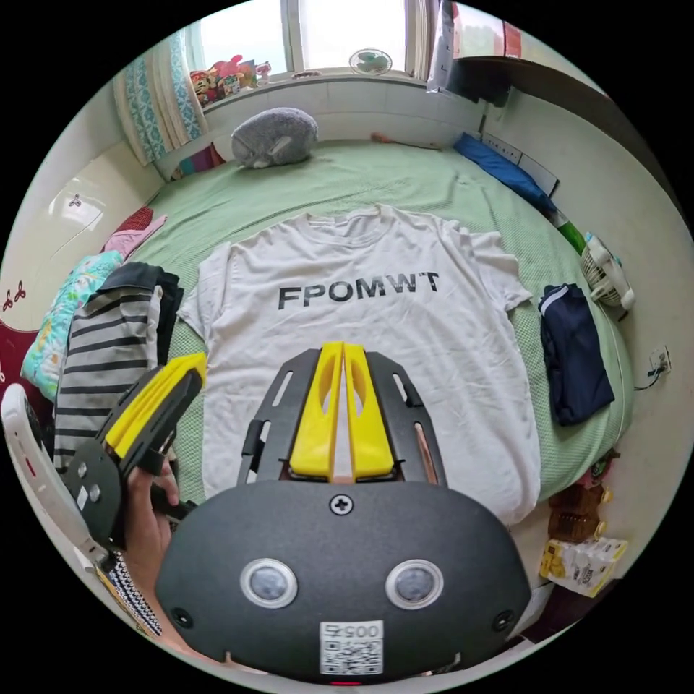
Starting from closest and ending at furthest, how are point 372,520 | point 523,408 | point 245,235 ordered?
point 372,520, point 523,408, point 245,235

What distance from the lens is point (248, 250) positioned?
361 millimetres

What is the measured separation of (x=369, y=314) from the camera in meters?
0.30

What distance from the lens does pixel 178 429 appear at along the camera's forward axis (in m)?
0.25

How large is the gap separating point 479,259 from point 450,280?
108 millimetres

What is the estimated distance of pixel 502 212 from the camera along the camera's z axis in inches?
16.92

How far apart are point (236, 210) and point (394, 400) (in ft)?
2.23

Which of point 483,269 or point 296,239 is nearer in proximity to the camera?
point 483,269

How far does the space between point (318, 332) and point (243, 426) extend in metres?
0.17

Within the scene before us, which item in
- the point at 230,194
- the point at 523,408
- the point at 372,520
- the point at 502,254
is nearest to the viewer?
the point at 372,520

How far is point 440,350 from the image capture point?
0.868 feet

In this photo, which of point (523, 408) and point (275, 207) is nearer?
point (523, 408)

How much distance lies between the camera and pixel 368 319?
29.3 centimetres

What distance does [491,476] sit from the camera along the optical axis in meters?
0.20

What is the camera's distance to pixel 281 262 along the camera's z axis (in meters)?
0.34

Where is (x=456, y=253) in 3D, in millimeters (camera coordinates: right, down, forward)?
(190, -173, 305)

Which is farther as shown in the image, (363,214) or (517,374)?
(363,214)

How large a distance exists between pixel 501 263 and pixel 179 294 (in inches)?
25.96

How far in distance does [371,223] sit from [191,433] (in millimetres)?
512

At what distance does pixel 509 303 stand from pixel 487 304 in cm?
5.5

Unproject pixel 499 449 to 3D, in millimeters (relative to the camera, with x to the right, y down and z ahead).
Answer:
(207, 135, 212)

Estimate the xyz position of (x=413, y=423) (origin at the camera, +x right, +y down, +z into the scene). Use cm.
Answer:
(2.5, 2.8, 7.2)

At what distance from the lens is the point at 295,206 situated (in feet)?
1.42
